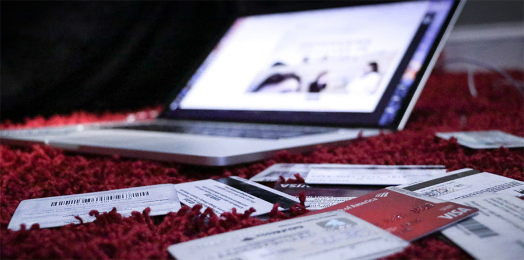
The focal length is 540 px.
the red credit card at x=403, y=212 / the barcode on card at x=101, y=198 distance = 6.3 in
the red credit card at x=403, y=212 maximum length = 3.0 in
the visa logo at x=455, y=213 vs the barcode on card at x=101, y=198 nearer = the visa logo
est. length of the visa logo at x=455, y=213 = 0.6 in
